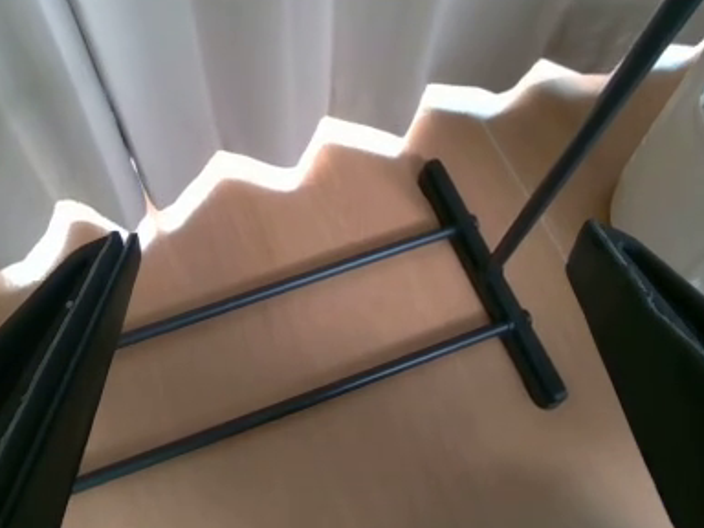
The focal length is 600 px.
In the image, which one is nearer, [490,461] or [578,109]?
[490,461]

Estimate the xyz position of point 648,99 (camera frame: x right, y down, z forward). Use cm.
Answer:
(51.5, -28.8, 108.7)

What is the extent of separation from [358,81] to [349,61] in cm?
4.1

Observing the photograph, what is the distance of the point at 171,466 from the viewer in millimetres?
737

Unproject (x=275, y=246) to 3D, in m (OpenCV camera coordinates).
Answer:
(-0.116, -0.027, 0.895)

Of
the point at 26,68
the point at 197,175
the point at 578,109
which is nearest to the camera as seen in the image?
the point at 26,68

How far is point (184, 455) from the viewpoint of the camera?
74.4cm

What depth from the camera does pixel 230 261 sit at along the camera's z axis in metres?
0.877

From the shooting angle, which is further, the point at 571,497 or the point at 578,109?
the point at 578,109

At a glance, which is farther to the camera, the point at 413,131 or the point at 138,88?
the point at 413,131

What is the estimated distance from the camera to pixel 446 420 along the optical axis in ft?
2.620

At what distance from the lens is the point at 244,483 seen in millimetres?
736

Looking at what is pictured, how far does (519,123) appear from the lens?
104.9 cm

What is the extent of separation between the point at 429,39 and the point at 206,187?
0.392 metres

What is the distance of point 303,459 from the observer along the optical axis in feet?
2.485

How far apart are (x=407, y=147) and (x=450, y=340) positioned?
0.335m

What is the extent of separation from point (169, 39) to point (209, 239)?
32.3 cm

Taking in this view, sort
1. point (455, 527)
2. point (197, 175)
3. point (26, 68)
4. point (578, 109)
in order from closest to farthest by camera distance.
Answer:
1. point (26, 68)
2. point (455, 527)
3. point (197, 175)
4. point (578, 109)

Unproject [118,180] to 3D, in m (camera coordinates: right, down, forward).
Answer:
(-0.300, -0.107, 0.747)

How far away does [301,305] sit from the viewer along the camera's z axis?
85.4 centimetres

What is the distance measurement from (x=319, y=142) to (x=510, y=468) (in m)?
0.556

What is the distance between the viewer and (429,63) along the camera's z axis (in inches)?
33.29

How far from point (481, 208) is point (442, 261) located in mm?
119
